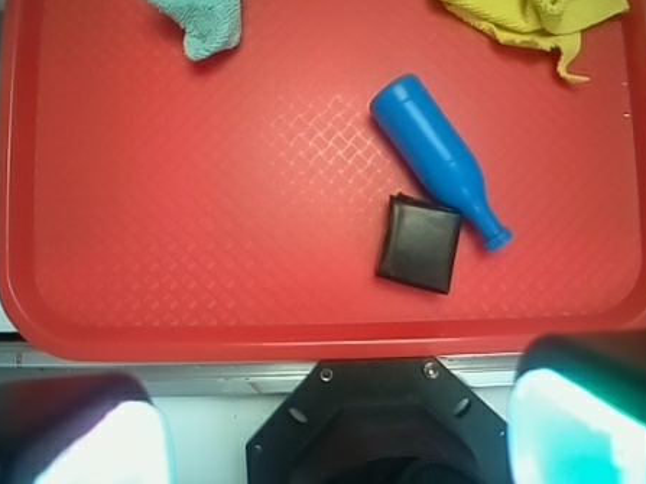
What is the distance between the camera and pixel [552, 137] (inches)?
11.3 inches
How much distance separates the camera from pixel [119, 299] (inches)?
11.2 inches
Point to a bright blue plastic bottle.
[440, 156]
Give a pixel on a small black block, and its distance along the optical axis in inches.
[419, 244], 10.4 inches
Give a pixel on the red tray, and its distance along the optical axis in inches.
[192, 244], 11.2 inches
